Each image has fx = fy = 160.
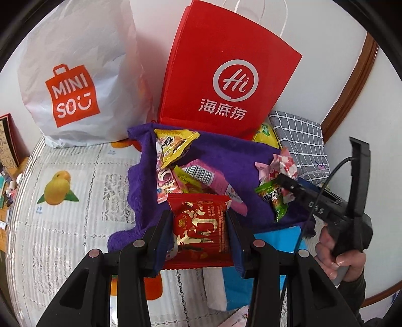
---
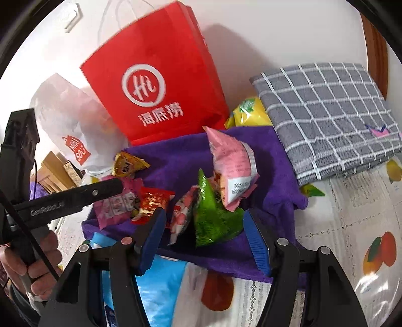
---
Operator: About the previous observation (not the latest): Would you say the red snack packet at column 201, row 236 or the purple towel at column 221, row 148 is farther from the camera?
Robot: the purple towel
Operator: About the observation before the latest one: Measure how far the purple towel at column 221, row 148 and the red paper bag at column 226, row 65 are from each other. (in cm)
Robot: 17.2cm
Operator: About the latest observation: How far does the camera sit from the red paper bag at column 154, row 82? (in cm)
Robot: 21.4cm
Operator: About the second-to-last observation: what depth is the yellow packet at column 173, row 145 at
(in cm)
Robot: 21.4cm
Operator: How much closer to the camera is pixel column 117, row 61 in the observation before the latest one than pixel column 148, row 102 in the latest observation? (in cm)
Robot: 10.8cm
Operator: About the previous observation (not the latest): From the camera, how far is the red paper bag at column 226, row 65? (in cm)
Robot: 19.9cm
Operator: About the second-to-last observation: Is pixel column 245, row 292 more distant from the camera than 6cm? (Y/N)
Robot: Y
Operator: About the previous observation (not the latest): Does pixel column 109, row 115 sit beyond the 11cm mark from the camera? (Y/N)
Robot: Y
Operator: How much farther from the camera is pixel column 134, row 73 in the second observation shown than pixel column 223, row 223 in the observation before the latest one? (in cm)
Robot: 10.1cm
